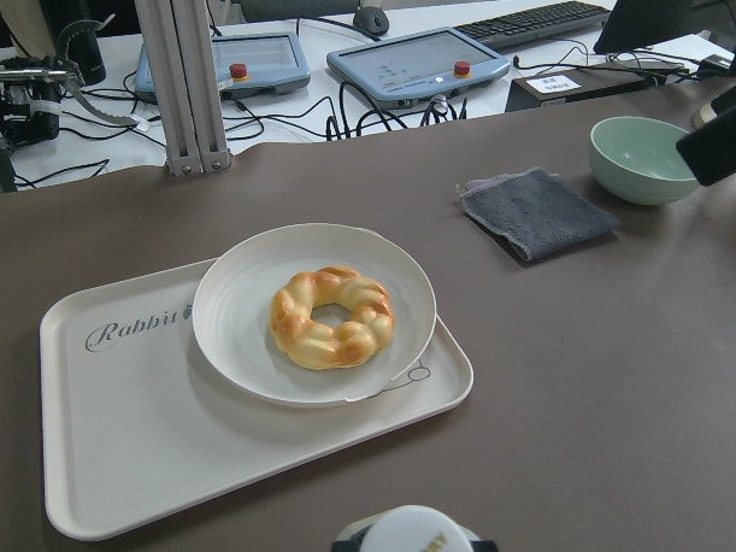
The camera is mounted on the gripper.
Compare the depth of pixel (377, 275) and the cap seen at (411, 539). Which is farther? pixel (377, 275)
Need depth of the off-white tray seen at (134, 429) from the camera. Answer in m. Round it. 0.40
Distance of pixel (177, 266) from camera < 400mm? no
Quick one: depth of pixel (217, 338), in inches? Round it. 18
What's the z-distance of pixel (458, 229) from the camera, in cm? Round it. 58
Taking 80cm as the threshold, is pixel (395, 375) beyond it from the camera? no
